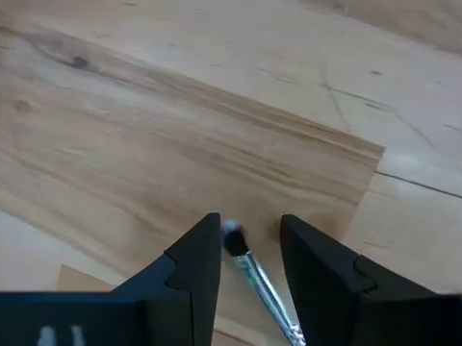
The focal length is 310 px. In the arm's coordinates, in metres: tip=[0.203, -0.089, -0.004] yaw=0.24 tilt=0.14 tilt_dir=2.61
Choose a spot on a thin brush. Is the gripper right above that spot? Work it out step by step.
Thin brush: at (235, 243)
Where the gripper would land: (256, 222)
Gap right in the picture: about -0.007 m
Gap up in the picture: about -0.008 m
Picture right, in the arm's axes = (cos(yaw), sin(yaw)) = (cos(0.24), sin(0.24)) = (0.971, 0.238)
Picture up, in the arm's axes = (-sin(yaw), cos(yaw)) = (-0.238, 0.971)
Move = gap right * picture right + gap up * picture up = -0.007 * (0.971, 0.238) + (-0.008) * (-0.238, 0.971) = (-0.005, -0.009) m
Target = tip + move = (0.203, -0.089) + (-0.005, -0.009) = (0.198, -0.098) m
Length of the move = sqrt((-0.005)^2 + (-0.009)^2) = 0.010 m
Lined up (within 0.02 m)? 0.010 < 0.02, so yes
